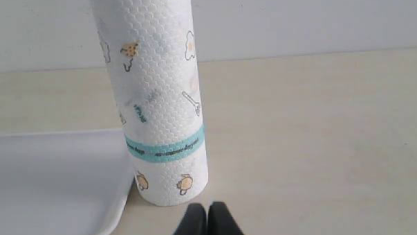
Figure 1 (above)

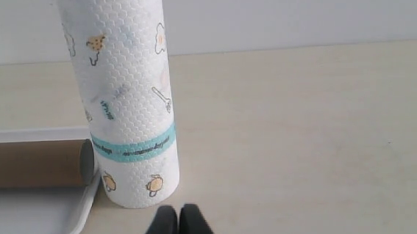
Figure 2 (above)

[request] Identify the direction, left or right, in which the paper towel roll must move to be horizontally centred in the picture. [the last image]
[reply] right
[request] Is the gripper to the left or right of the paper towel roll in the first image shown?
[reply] right
